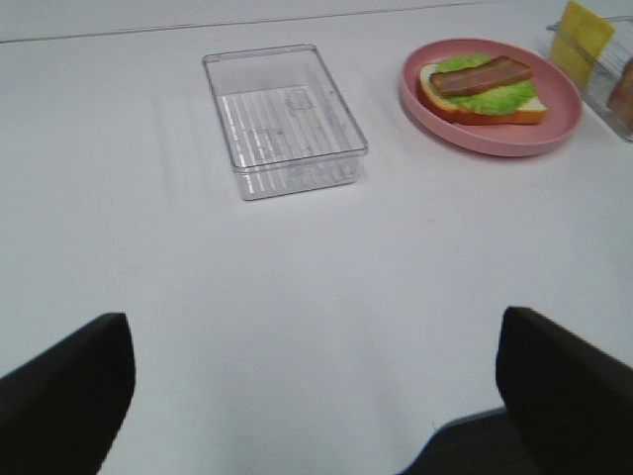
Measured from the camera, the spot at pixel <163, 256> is 0.430 metres away.
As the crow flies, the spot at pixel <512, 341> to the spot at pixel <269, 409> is 0.271 metres.
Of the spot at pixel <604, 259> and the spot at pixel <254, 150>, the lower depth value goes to the spot at pixel <604, 259>.
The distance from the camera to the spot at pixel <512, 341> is 0.113 metres.
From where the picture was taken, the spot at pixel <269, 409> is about 0.349 metres away.
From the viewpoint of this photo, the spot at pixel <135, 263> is 0.424 metres away.
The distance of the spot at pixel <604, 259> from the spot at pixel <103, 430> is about 0.470 metres.
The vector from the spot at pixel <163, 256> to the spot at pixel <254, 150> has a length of 0.158 metres.
